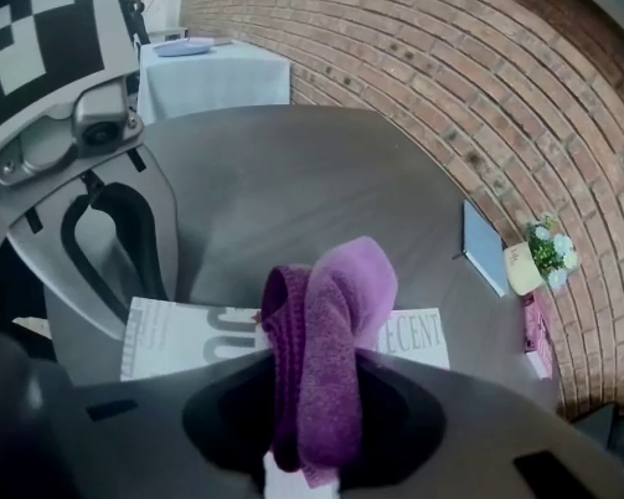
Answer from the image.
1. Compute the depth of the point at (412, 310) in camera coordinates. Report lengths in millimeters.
152
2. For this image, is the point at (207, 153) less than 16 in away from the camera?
Yes.
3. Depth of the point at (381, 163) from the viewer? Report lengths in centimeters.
34.0
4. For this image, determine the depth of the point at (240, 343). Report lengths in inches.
4.0
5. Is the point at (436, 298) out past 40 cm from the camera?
No.
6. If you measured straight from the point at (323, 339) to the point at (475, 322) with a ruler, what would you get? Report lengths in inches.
11.7
